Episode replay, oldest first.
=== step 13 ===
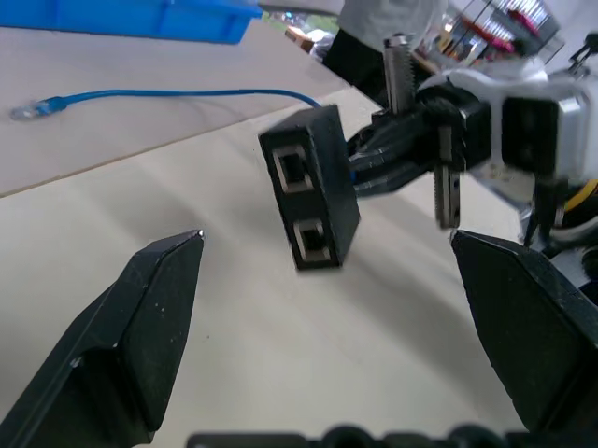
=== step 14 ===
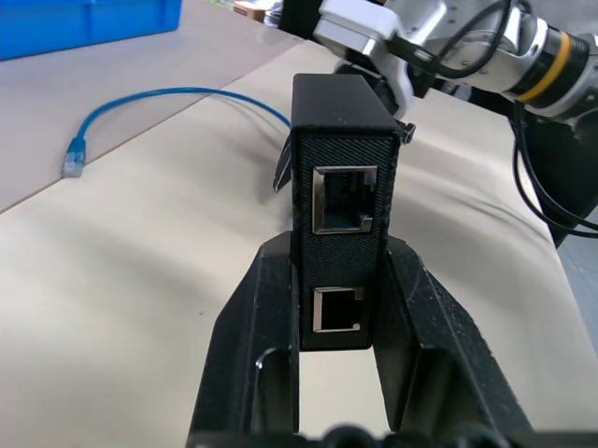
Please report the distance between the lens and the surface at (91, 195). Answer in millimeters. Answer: about 244 millimeters
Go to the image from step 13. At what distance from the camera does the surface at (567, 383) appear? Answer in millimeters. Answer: about 63 millimeters
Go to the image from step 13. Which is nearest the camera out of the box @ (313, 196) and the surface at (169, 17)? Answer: the box @ (313, 196)
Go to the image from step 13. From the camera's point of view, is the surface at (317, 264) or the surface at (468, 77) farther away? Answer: the surface at (468, 77)
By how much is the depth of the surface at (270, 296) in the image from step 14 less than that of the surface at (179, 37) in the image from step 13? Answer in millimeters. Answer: 388 millimeters
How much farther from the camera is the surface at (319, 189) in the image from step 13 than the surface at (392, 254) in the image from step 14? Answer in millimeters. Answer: 49 millimeters
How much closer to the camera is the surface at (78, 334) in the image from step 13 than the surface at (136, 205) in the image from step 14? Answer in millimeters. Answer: 187 millimeters
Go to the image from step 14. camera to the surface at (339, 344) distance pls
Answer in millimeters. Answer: about 87 millimeters
